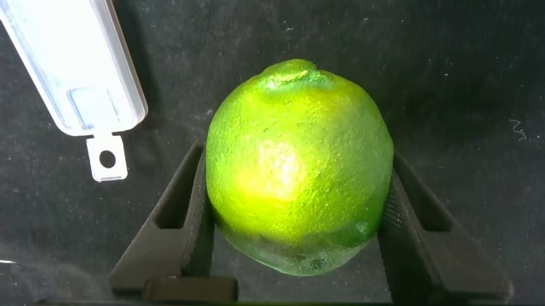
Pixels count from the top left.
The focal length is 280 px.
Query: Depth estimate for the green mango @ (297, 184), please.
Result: 8 cm
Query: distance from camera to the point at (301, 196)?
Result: 8 cm
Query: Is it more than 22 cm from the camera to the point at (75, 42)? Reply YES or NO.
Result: NO
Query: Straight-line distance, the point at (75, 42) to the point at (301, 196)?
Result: 9 cm
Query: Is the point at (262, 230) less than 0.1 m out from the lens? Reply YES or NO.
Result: YES
